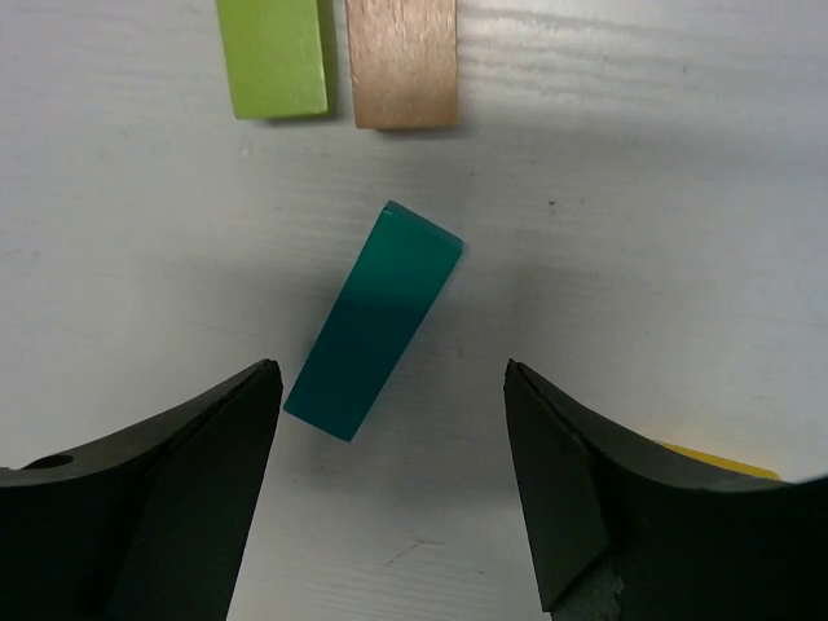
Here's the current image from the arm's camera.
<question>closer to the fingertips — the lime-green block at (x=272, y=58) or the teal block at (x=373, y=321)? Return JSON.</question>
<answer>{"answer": "teal block"}</answer>
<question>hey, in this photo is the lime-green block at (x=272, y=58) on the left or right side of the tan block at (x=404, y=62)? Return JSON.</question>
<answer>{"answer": "left"}</answer>
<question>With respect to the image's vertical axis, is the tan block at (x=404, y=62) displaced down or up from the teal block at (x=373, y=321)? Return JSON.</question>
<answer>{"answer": "up"}</answer>
